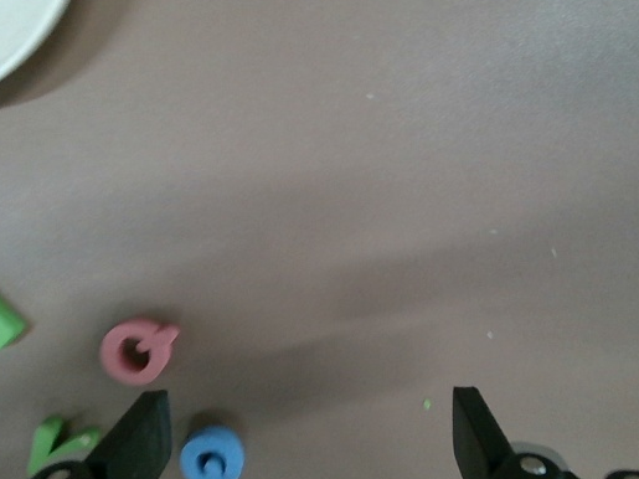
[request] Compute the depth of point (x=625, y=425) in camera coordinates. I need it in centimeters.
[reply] 24.0 centimeters
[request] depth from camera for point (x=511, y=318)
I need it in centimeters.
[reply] 23.3 centimeters
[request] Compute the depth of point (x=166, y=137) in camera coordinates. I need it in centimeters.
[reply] 22.9 centimeters
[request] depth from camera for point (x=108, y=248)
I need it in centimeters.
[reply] 24.3 centimeters
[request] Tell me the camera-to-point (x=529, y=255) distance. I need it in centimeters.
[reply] 22.6 centimeters
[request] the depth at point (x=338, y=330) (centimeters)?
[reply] 24.2 centimeters
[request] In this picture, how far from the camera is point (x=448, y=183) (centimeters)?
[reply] 22.3 centimeters
